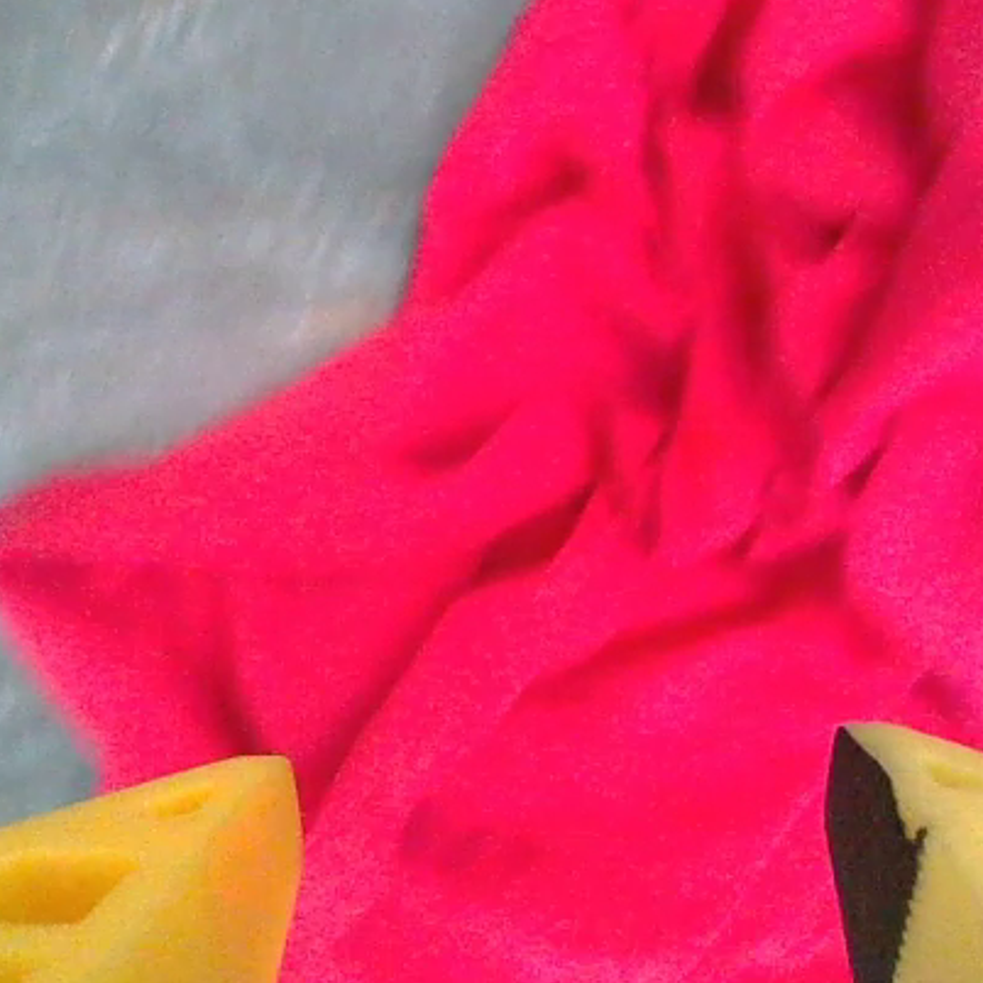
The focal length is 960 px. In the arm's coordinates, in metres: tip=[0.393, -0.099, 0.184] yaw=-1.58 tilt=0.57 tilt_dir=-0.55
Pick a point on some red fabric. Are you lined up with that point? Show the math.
Red fabric: at (795, 397)
Spot straight below the gripper: (372, 584)
Gap right in the image: about 0.104 m
Gap up in the image: about 0.045 m
Image right, in the arm's axes = (cos(yaw), sin(yaw)) = (cos(-1.58), sin(-1.58)) = (-0.009, -1.000)
Image up, in the arm's axes = (-sin(yaw), cos(yaw)) = (1.000, -0.009)
Move = gap right * image right + gap up * image up = 0.104 * (-0.009, -1.000) + 0.045 * (1.000, -0.009) = (0.044, -0.104) m
Goal = tip + move = (0.393, -0.099) + (0.044, -0.104) = (0.437, -0.203) m
Length of the move = sqrt(0.044^2 + (-0.104)^2) = 0.113 m
Lined up (within 0.02 m)? 0.113 >= 0.02, so no
